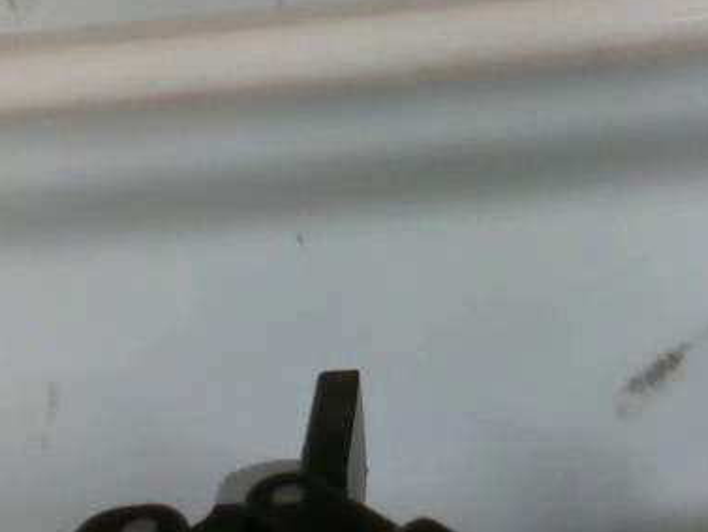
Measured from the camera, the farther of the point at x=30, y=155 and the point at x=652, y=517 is the point at x=30, y=155.
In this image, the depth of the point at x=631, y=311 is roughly 30.1 cm.
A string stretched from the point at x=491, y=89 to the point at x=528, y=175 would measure 2.8 cm.
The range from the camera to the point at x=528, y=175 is 31.4 cm.
